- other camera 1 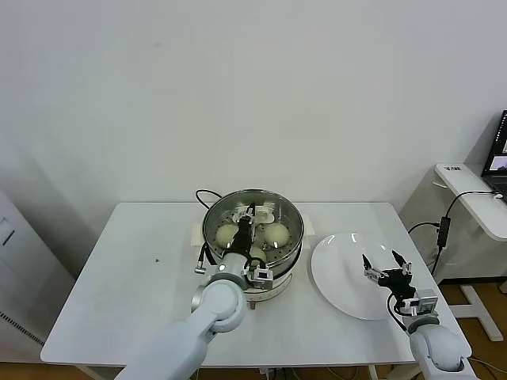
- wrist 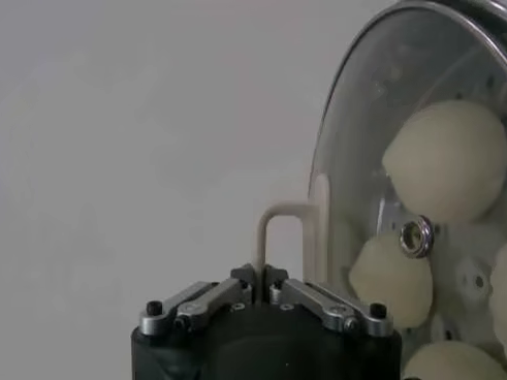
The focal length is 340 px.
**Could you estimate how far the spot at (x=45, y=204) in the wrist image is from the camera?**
47.6 centimeters

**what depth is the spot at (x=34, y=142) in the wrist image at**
47.8 centimeters

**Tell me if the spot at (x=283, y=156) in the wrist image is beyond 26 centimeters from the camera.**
Yep

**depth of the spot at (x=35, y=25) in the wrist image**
48.7 centimeters

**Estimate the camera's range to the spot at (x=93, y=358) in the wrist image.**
45.9 centimeters

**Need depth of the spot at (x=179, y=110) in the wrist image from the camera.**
49.5 centimeters

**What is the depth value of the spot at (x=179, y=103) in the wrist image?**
49.6 centimeters

